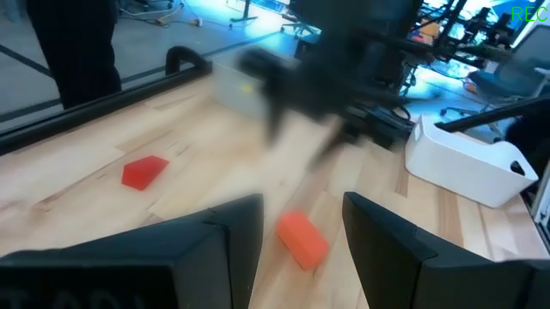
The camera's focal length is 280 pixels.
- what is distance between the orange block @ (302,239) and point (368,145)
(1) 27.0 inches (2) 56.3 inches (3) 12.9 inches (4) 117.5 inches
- (3) 12.9 inches
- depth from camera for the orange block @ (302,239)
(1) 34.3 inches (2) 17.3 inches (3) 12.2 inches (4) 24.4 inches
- (3) 12.2 inches
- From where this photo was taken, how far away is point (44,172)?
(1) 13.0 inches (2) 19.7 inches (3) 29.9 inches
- (1) 13.0 inches
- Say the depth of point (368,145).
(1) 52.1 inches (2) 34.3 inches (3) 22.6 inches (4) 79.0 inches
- (3) 22.6 inches
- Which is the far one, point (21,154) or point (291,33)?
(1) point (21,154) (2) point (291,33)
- (2) point (291,33)
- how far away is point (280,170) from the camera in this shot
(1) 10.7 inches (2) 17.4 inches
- (2) 17.4 inches
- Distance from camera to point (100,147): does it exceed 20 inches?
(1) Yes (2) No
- (2) No
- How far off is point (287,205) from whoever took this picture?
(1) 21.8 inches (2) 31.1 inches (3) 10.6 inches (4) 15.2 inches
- (4) 15.2 inches
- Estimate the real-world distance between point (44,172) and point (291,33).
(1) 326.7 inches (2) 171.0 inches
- (2) 171.0 inches
